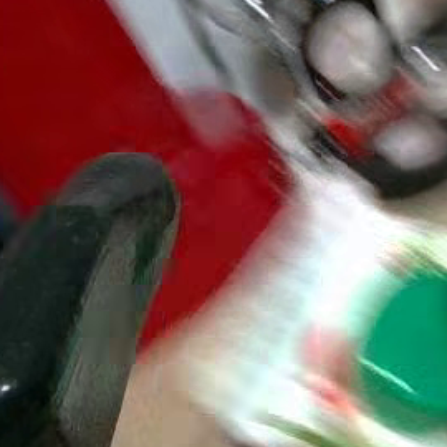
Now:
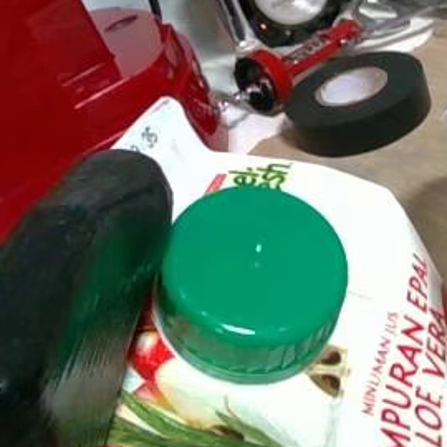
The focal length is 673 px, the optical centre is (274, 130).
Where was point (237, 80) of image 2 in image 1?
[307, 141]
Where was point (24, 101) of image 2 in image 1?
hidden
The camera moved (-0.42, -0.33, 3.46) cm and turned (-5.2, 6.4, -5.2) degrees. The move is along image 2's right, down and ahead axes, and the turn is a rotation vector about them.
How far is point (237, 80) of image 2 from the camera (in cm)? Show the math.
In image 1: (307, 141)
Lens distortion: small
Corrected for the turn = (307, 141) rotated by (5.2, -6.4, 5.2) degrees = (233, 79)
Disparity in x = 233 - 237 = -4 px, too small to triangulate
Estimated depth ≈ 38.9 cm
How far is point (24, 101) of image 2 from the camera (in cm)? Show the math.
In image 1: hidden, so can't triangulate
Estimated depth ≈ 27.8 cm
